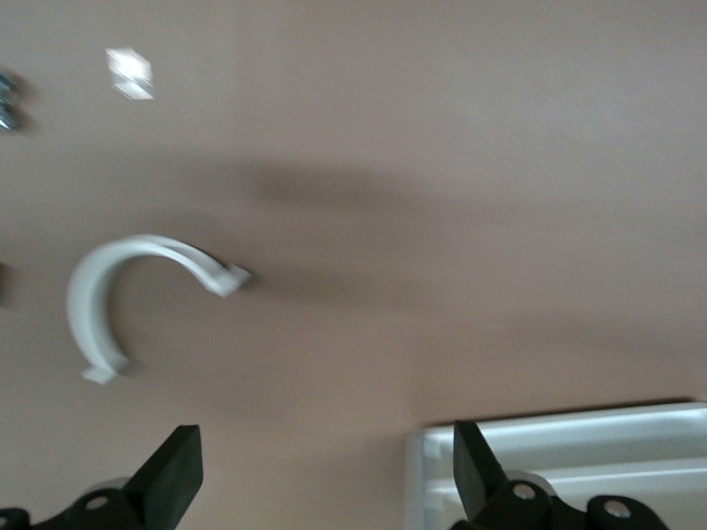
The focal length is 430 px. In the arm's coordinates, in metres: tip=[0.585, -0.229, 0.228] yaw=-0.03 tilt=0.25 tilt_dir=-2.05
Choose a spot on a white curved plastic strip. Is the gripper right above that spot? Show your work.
White curved plastic strip: at (90, 286)
Where the gripper would land: (373, 259)
Error right in the image: about -0.276 m
Error up in the image: about -0.028 m
Image right, in the arm's axes = (cos(yaw), sin(yaw)) = (cos(-0.03), sin(-0.03)) = (1.000, -0.030)
Image up, in the arm's axes = (-sin(yaw), cos(yaw)) = (0.030, 1.000)
Move = error right * image right + error up * image up = -0.276 * (1.000, -0.030) + (-0.028) * (0.030, 1.000) = (-0.277, -0.020) m
New position = tip + move = (0.585, -0.229) + (-0.277, -0.020) = (0.308, -0.249) m
Distance to move = sqrt((-0.277)^2 + (-0.020)^2) = 0.278 m
Lined up (within 0.02 m)? 0.278 >= 0.02, so no
